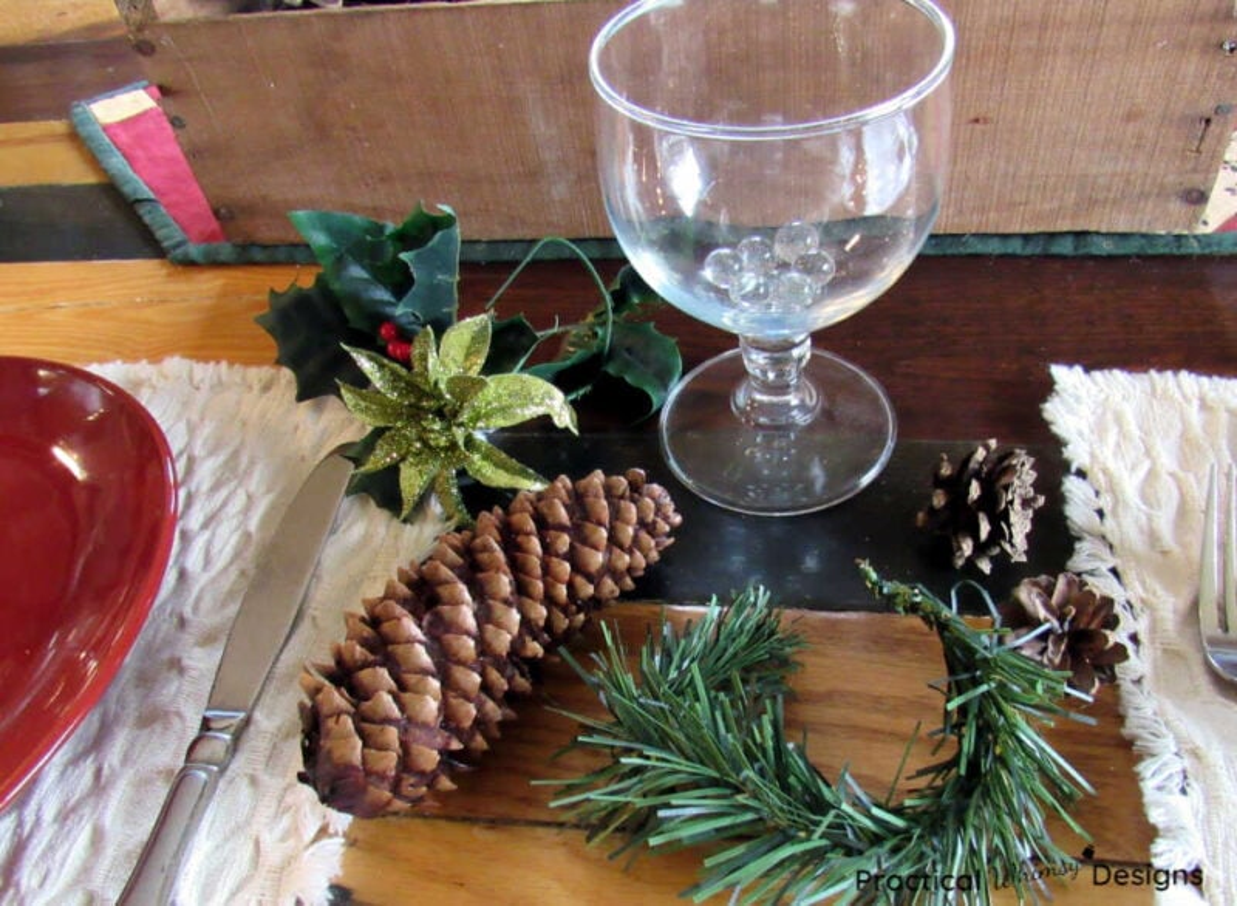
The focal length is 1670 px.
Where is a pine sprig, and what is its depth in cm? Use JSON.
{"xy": [776, 792], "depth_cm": 39.2}
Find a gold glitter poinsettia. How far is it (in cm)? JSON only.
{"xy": [449, 415], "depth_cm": 47.8}
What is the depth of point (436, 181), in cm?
59.9
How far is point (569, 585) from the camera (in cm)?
43.9
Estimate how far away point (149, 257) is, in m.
0.620
